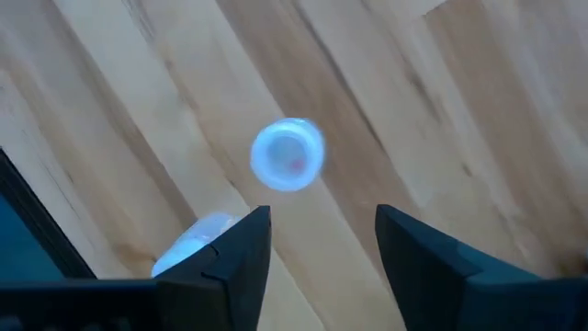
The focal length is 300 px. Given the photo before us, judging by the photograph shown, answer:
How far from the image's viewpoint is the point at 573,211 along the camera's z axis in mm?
190

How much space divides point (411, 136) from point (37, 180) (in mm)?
262

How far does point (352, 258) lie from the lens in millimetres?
207

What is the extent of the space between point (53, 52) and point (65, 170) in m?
0.08

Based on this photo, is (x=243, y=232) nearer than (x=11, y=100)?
Yes

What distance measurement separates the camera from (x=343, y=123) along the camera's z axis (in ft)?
0.62

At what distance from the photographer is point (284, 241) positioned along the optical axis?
0.682 feet

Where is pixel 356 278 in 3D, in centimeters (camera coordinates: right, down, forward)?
(4.0, 8.0, 21.0)

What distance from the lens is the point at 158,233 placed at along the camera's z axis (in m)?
0.21

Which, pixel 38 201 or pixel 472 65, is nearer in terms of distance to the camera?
pixel 472 65

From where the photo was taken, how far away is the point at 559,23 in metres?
0.17

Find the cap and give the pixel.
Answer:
[287,154]

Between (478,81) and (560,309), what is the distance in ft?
0.56

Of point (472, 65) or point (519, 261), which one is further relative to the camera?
point (519, 261)

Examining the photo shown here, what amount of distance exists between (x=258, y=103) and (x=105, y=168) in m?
0.12

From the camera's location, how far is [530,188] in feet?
0.62

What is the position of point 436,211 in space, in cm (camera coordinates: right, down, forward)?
(9.0, 3.0, 19.6)

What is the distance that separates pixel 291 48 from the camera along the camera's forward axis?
182 millimetres
